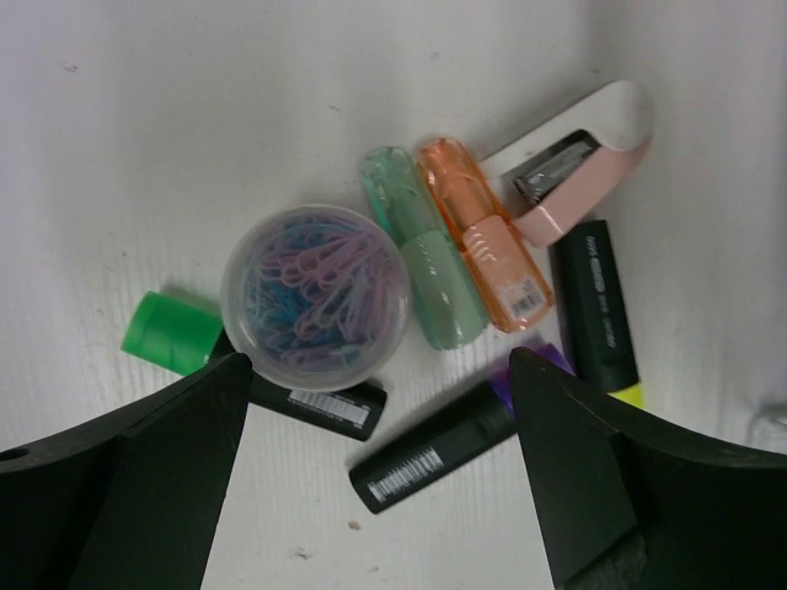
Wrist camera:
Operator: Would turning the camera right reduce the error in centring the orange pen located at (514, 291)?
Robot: yes
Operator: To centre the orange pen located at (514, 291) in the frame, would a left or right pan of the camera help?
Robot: right
